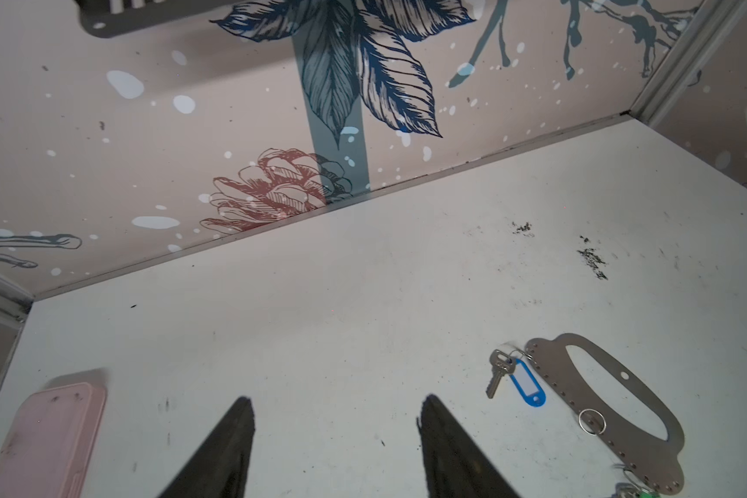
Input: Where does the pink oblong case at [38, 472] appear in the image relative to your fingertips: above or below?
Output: below
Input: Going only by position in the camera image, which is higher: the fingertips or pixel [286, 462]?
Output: the fingertips
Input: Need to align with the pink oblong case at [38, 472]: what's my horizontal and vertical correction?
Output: 31.5 cm to the left, 25.6 cm down
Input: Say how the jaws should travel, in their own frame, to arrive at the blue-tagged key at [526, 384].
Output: 21.5 cm to the right, 19.4 cm down, 16.3 cm forward
